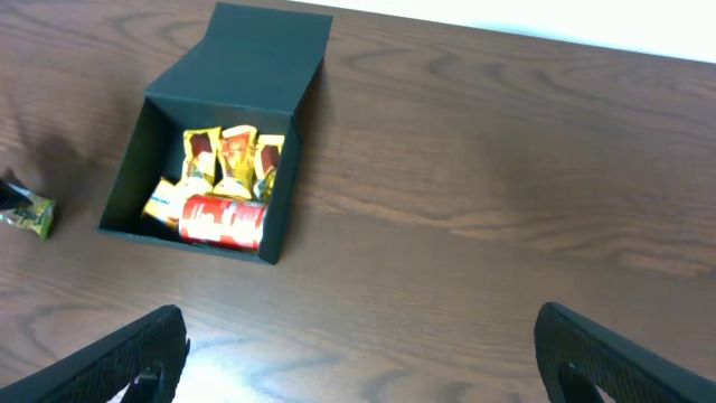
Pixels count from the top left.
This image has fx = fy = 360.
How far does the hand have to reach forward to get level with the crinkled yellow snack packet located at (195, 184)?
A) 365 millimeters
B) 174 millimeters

A

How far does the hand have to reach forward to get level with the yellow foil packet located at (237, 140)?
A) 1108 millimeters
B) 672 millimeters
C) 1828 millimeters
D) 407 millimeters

D

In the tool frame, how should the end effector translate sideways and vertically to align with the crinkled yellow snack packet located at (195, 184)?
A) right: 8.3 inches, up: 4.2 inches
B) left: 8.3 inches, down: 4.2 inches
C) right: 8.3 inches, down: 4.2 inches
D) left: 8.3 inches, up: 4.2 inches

B

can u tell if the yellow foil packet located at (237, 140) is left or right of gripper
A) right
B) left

B

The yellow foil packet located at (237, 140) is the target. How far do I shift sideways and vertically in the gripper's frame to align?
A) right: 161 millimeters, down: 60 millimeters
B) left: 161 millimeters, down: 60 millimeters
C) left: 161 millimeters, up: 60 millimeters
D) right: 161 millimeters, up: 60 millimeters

B

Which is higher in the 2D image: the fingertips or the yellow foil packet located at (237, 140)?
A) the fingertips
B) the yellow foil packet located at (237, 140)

B

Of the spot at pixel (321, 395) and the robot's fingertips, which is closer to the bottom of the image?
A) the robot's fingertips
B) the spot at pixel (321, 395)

B

